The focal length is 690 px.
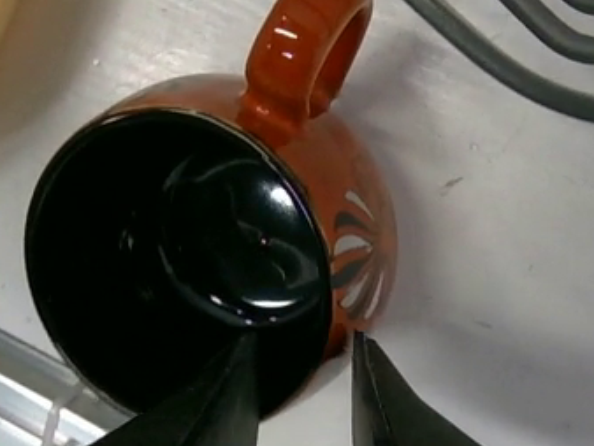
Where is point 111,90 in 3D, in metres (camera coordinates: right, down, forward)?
(-0.054, -0.038, 0.207)

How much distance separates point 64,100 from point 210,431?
0.15 metres

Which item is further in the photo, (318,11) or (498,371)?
(498,371)

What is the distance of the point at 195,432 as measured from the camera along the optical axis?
90mm

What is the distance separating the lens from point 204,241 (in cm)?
18.8

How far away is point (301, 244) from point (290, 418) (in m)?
0.06

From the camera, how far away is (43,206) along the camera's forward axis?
152 millimetres

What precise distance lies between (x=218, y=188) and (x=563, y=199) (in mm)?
88

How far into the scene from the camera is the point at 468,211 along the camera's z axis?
0.586 feet

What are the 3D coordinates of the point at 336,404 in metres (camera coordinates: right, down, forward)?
(0.012, 0.055, 0.205)

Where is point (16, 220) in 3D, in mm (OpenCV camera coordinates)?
(-92, -1, 231)

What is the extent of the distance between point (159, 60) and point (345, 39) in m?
0.08

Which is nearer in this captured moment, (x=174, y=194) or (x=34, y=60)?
(x=174, y=194)

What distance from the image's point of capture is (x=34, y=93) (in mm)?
217

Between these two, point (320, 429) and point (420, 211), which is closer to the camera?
point (420, 211)

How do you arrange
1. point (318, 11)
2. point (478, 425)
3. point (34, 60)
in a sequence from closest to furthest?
point (318, 11), point (478, 425), point (34, 60)

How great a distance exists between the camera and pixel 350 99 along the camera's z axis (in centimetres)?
18.3

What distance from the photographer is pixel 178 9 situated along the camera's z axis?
0.637 feet

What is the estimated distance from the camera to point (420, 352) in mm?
192

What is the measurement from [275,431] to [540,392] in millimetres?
83

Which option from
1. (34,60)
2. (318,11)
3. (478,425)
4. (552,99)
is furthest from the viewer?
(34,60)

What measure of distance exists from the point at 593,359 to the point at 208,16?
0.451 ft

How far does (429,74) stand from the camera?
175 millimetres
